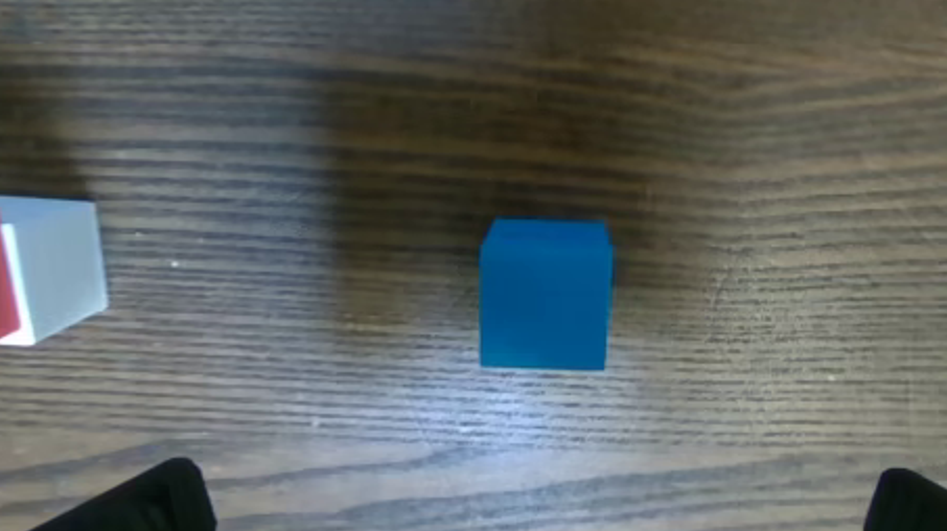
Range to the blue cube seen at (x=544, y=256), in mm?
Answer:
I'd say 132 mm.
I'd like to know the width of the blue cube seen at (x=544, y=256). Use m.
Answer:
It's about 0.025 m across.
